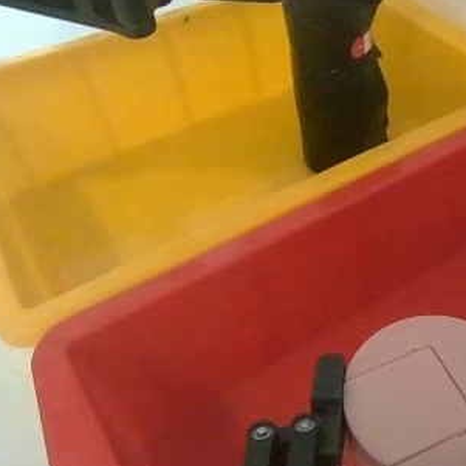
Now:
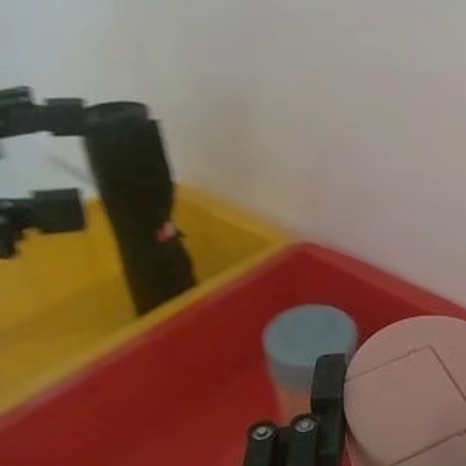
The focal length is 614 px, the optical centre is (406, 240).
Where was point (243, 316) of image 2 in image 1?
[464, 186]
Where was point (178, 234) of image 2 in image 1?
[375, 52]
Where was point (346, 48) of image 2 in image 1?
out of view
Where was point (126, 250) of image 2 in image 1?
[305, 62]
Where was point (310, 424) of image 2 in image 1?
on the gripper
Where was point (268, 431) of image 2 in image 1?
on the gripper
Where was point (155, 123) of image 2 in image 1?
out of view
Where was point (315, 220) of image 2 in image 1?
out of view
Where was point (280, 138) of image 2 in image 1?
out of view
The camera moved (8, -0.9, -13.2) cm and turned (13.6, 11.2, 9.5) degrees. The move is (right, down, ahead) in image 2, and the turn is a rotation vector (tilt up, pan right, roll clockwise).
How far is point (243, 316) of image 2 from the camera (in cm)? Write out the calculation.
Match in image 1: (464, 186)
Lens distortion: small
Corrected for the turn = (464, 186) rotated by (-13.6, -11.2, -9.5) degrees = (346, 334)
Shift in x = 346 - 243 = 103 px
Pixels from centre = 346 - 406 = -60 px
Depth = (focal length * move right - pixels from centre * move ahead) / shift = (614 * 8 - (-60) * (-13.2)) / 103 = (4912 - 792) / 103 = 4120 / 103 = 40.0 cm
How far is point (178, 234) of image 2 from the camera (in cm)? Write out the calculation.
Match in image 1: (375, 52)
Lens distortion: small
Corrected for the turn = (375, 52) rotated by (-13.6, -11.2, -9.5) degrees = (237, 217)
Shift in x = 237 - 178 = 59 px
Pixels from centre = 237 - 406 = -169 px
Depth = (focal length * move right - pixels from centre * move ahead) / shift = (614 * 8 - (-169) * (-13.2)) / 59 = (4912 - 2230.8) / 59 = 2681.2 / 59 = 45.4 cm
